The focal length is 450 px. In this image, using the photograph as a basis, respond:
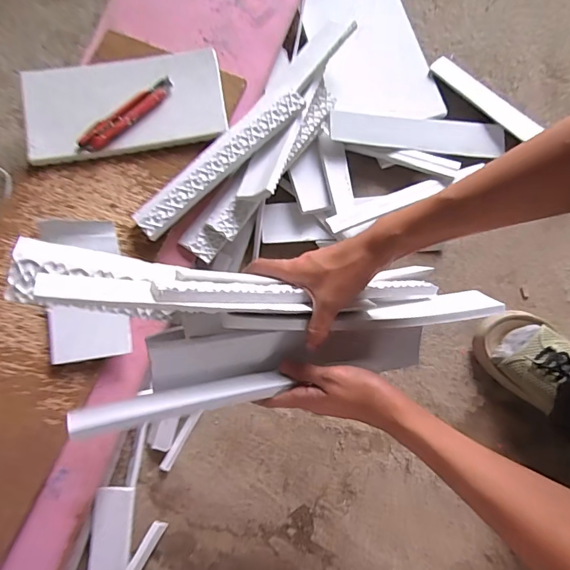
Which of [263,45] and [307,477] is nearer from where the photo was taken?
[307,477]

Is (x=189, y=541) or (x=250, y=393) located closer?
(x=250, y=393)

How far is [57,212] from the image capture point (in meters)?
0.619

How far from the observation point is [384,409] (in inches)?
13.55

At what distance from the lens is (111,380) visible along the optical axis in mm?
563

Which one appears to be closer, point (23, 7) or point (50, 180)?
point (50, 180)

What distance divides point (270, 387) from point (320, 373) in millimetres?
46

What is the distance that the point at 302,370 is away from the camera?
0.389 metres

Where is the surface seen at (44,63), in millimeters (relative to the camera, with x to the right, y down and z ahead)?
(-391, -356, 762)

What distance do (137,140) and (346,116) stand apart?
0.297 m

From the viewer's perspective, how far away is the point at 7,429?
54.0 cm

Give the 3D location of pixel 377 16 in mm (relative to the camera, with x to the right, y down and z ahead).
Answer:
(147, -422, 749)

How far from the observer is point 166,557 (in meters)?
0.559

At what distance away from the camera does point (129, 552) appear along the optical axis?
55.4cm

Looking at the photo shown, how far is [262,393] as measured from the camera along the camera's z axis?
1.245 ft

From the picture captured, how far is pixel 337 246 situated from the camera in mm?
378

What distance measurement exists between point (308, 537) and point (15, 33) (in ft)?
2.965

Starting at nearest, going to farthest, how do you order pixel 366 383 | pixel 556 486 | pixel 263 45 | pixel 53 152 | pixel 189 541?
pixel 556 486 < pixel 366 383 < pixel 189 541 < pixel 53 152 < pixel 263 45

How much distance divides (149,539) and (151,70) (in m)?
0.633

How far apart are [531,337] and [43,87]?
29.35 inches

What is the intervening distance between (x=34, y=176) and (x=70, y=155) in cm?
6.0

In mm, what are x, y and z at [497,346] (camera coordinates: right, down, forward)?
(288, 86, 605)

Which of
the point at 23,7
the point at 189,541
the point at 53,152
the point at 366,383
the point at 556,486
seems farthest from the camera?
the point at 23,7
